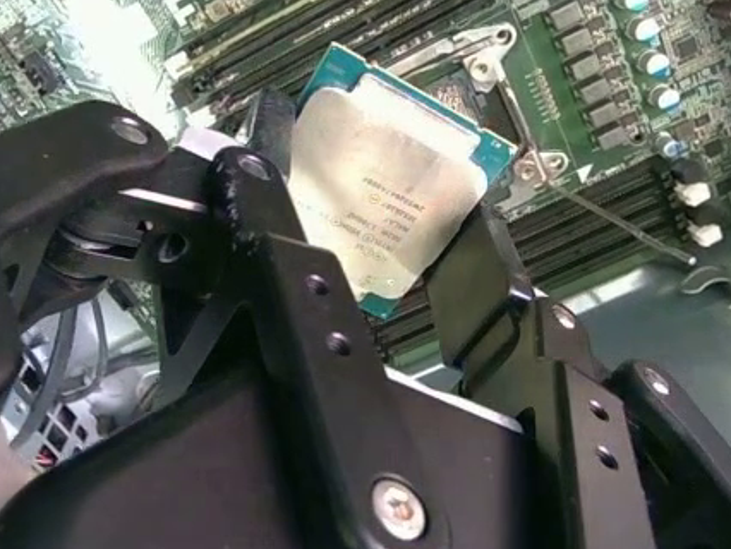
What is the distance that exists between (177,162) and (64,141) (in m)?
0.024

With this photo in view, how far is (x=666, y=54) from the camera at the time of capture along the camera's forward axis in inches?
9.96

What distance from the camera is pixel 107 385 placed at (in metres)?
0.342

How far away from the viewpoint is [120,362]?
13.10 inches

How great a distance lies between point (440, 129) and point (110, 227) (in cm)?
6.9

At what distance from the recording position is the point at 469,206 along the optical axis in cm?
14.6

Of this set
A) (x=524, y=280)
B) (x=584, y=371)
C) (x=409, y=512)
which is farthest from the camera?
(x=524, y=280)

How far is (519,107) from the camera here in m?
0.252

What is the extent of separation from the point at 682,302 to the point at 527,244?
0.213 ft

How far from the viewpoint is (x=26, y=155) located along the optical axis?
0.084 metres

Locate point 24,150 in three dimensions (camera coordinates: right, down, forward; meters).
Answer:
(-0.044, -0.016, 0.085)

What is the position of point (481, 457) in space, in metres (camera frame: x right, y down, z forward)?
(0.014, 0.023, 0.087)

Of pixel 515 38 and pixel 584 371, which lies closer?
pixel 584 371

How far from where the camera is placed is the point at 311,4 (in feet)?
0.765

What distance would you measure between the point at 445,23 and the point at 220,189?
0.167 m

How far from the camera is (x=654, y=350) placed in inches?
10.60

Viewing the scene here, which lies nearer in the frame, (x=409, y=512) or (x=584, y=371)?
(x=409, y=512)

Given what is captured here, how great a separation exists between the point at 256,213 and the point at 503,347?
5.2cm

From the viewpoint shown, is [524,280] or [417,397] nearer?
[417,397]

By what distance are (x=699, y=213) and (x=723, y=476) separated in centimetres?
19.3

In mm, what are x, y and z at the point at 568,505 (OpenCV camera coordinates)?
(23, 26, 79)

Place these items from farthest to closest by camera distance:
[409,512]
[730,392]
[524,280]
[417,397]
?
[730,392] → [524,280] → [417,397] → [409,512]

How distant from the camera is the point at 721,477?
0.332ft
